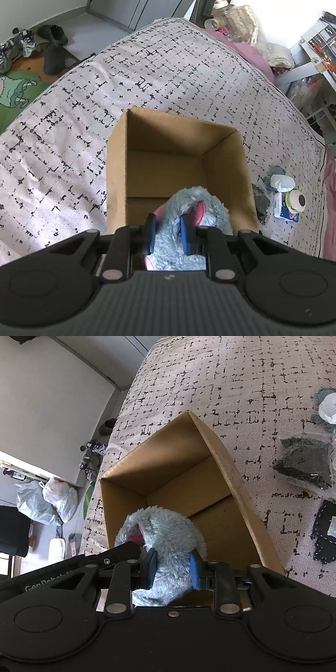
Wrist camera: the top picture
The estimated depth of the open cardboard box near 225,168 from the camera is 27.0 centimetres.
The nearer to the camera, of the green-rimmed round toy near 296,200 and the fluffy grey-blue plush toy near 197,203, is the fluffy grey-blue plush toy.
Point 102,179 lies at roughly 25.7 centimetres from the camera.
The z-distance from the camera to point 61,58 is 79.3 centimetres.
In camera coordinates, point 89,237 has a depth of 8.5 centimetres.
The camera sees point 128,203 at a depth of 25.3 centimetres.
